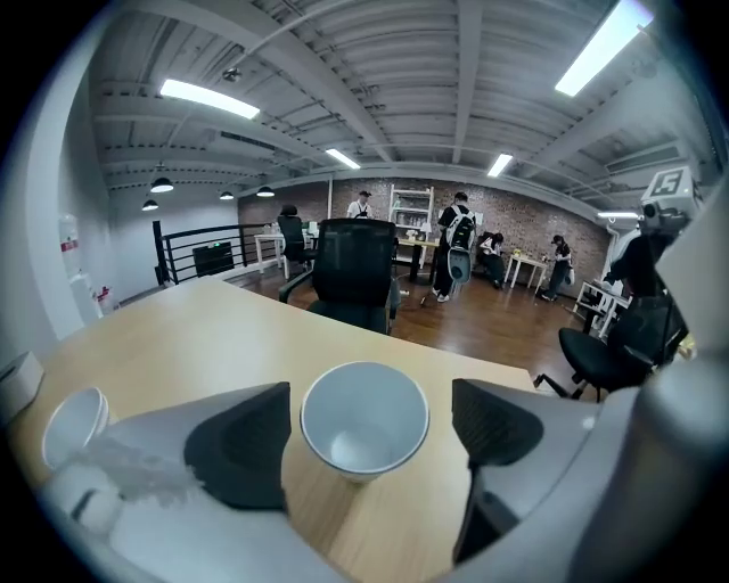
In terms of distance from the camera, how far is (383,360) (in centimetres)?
24.5

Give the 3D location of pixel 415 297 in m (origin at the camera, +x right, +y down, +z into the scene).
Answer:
(0.687, 0.043, 2.465)

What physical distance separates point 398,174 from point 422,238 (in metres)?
1.851

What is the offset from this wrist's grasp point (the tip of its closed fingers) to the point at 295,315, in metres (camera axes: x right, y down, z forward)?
(-0.159, -0.009, 0.229)

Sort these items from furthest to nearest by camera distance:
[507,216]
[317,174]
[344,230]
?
[317,174] → [507,216] → [344,230]

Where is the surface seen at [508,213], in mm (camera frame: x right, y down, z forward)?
(3426, -1996, 3278)

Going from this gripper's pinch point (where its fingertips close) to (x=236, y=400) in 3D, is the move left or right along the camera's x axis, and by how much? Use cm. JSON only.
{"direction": "left", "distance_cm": 5.6}

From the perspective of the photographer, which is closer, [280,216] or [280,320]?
[280,320]

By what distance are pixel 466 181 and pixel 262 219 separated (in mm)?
6031

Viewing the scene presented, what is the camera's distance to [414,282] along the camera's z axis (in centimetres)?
310.3

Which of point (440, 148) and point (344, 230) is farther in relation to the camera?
point (440, 148)

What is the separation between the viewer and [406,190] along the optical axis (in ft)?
11.762

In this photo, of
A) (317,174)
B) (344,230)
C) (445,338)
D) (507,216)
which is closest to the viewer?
(344,230)

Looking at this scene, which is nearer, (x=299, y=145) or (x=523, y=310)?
(x=523, y=310)

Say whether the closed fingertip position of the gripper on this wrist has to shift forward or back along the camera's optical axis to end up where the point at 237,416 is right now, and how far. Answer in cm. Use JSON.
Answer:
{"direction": "back", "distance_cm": 7.0}

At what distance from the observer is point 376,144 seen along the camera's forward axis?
2.658 metres

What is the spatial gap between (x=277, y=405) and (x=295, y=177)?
5988 mm

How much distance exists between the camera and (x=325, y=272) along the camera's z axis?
1011 millimetres

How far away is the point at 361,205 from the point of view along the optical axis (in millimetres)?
2946

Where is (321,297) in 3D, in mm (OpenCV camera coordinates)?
(-306, 19, 1105)

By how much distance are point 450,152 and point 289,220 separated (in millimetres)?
3622

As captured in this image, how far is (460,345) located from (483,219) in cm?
366.1

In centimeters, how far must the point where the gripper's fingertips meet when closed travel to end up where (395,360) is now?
14.7

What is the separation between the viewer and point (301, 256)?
2343mm

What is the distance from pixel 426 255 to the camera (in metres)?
4.423

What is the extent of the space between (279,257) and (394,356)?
11.952 ft

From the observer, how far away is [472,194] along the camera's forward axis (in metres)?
3.425
